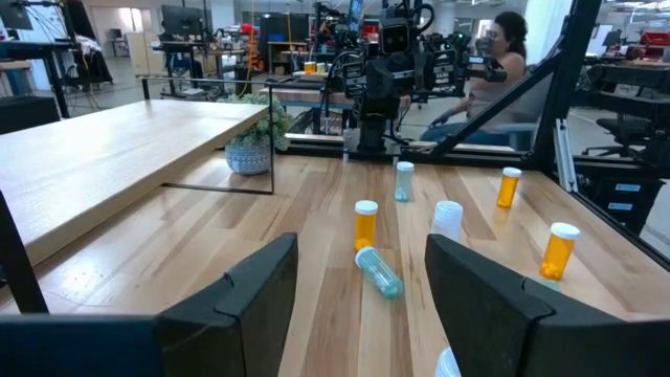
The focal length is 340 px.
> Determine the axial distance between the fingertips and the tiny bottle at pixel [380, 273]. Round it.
About 8 inches.
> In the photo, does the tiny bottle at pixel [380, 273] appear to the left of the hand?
No.
